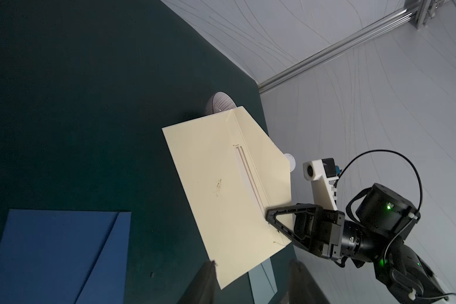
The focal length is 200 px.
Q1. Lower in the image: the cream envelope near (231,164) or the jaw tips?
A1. In the image, the jaw tips appear lower than the cream envelope near (231,164).

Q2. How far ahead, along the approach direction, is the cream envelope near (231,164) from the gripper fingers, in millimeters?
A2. 192 mm.

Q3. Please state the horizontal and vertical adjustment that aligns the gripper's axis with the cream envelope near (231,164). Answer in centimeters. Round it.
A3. It's 3 cm to the left and 5 cm down in the gripper's frame.

